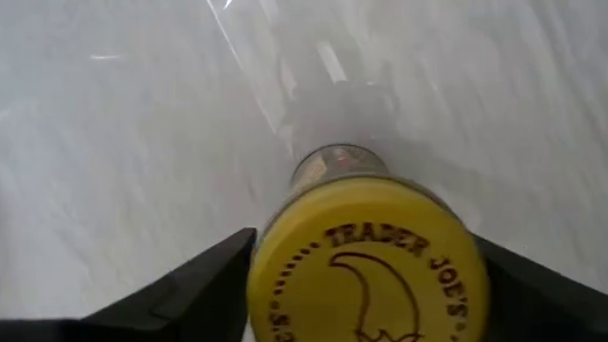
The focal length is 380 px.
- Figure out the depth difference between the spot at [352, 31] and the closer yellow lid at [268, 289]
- About 9.9 cm.
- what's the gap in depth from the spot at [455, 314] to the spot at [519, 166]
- About 10.7 cm.
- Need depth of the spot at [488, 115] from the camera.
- About 17.2 cm.
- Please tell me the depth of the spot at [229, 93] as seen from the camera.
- About 17.3 cm.
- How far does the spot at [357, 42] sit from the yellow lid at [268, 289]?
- About 13.1 cm.
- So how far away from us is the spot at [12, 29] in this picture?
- About 17.1 cm.
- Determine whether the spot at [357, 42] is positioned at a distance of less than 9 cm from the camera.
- No.
